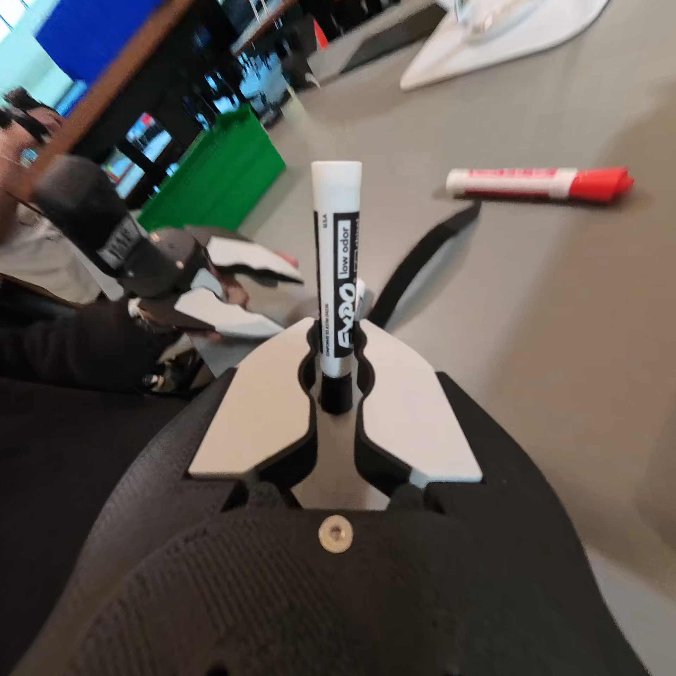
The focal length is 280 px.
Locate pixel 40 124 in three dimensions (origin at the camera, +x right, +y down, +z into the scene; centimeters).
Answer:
(-68.2, -48.9, 65.0)

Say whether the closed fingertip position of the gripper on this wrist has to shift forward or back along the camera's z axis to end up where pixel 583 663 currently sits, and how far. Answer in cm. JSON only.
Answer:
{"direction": "back", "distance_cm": 10.8}

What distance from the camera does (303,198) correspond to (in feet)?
1.406

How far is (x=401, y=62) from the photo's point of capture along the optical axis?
0.447 m

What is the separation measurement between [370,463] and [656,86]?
32.1cm

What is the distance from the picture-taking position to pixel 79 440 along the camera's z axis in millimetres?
270

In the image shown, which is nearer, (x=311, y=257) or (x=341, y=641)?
(x=341, y=641)

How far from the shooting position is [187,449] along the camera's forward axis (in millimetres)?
69

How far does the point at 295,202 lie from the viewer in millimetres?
438

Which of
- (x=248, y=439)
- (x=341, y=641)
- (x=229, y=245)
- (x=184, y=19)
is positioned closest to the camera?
(x=341, y=641)

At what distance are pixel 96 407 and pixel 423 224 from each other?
1.302 feet

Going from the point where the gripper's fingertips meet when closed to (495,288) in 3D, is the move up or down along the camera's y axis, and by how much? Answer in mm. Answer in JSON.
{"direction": "up", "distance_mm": 27}

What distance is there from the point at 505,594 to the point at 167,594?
0.052 meters

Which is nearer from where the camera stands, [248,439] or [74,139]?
[248,439]

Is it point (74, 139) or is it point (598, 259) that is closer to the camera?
point (598, 259)

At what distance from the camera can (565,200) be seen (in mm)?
197

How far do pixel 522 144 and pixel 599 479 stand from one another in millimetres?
256

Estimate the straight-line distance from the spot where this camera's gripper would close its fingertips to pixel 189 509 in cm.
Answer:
10.2

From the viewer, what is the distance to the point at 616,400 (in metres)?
0.139

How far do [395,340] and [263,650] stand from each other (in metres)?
0.090

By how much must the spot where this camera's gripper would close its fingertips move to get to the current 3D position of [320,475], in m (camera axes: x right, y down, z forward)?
(-0.013, 0.109, 0.065)

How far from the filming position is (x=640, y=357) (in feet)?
0.460

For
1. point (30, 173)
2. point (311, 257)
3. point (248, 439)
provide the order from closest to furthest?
point (248, 439)
point (311, 257)
point (30, 173)

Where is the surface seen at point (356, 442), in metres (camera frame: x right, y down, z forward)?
(0.005, 0.029, 0.079)

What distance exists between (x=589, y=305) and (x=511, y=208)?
0.328 ft

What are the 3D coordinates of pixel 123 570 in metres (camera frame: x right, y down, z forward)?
(-0.037, 0.040, 0.049)

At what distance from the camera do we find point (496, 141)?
25.9 centimetres
